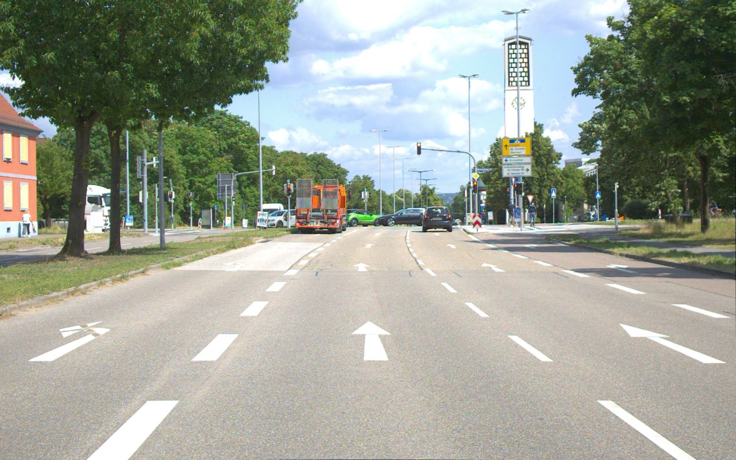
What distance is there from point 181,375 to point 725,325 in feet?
30.0

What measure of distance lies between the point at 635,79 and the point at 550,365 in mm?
45162

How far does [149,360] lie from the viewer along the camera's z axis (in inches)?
528

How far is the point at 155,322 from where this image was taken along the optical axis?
1805cm

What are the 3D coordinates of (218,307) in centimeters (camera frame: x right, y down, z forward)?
(-231, 128, 2058)

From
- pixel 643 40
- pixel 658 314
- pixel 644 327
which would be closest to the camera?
pixel 644 327

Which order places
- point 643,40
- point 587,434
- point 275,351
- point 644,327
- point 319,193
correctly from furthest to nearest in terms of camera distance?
point 319,193 → point 643,40 → point 644,327 → point 275,351 → point 587,434

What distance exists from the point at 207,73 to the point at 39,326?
2168 centimetres

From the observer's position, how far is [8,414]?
977 centimetres

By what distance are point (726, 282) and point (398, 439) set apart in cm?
2182

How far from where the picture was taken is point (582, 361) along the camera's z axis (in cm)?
1364

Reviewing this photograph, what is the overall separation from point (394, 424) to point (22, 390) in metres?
3.64

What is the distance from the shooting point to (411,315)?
1923cm

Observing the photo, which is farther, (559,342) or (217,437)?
(559,342)

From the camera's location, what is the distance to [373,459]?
26.1 feet

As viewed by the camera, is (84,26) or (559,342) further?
(84,26)

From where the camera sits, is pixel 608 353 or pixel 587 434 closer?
pixel 587 434

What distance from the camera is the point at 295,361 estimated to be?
1342cm

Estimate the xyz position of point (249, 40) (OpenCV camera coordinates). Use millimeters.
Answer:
(-3306, -5213, 37315)

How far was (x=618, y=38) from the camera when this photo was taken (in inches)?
2388

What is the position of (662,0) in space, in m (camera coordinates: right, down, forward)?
(10.72, -8.05, 47.32)

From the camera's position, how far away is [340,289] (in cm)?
2550

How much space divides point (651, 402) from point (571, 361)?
2.82m
